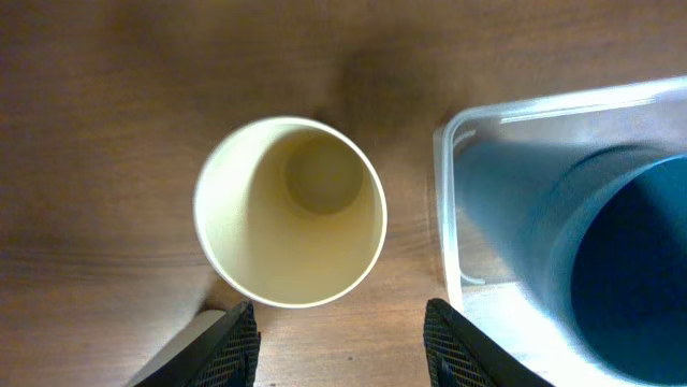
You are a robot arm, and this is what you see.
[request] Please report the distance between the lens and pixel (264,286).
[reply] 181 millimeters
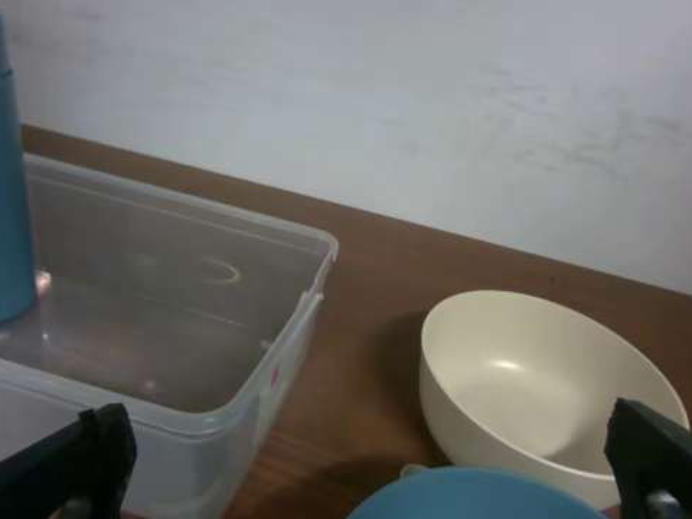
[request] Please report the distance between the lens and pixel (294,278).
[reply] 345 millimeters
